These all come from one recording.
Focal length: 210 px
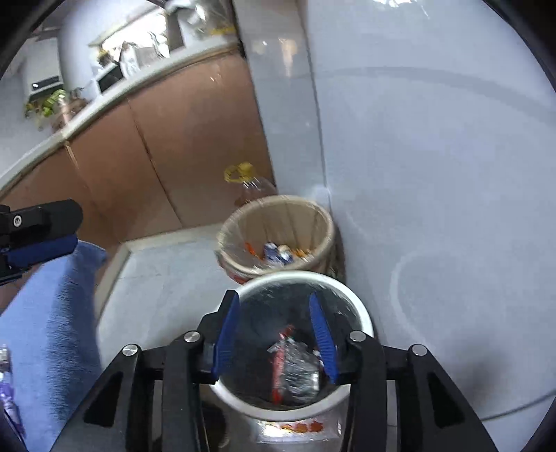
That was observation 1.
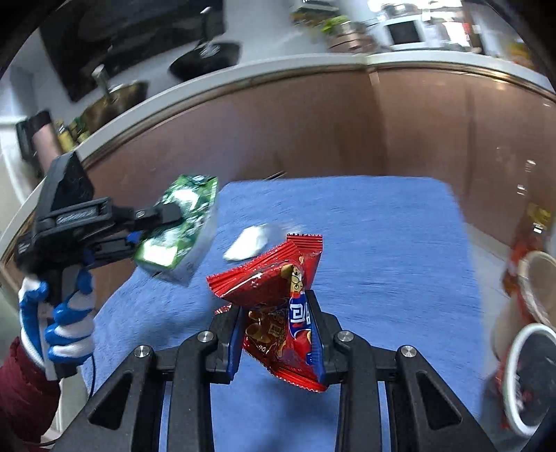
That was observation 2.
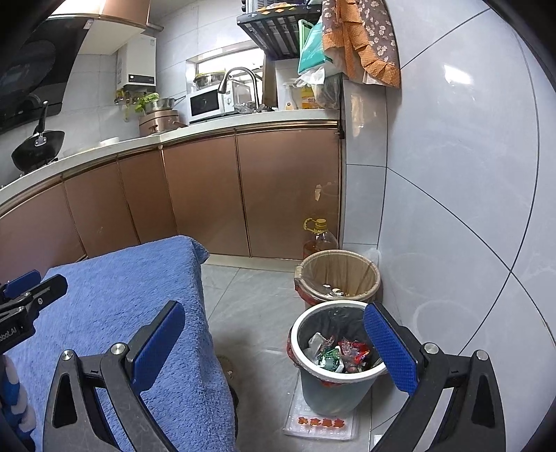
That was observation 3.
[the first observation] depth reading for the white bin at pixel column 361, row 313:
11 inches
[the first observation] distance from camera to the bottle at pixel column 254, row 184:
27 inches
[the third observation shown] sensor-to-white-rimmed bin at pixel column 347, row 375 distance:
12 inches
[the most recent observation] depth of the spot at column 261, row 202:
38 inches
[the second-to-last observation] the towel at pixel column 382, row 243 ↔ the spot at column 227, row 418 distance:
11 inches
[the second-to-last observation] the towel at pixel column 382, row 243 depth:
11 inches
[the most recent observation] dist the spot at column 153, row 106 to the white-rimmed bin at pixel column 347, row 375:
68 inches
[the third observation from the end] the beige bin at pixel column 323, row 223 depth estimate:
20 inches
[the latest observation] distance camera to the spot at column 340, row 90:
22 inches
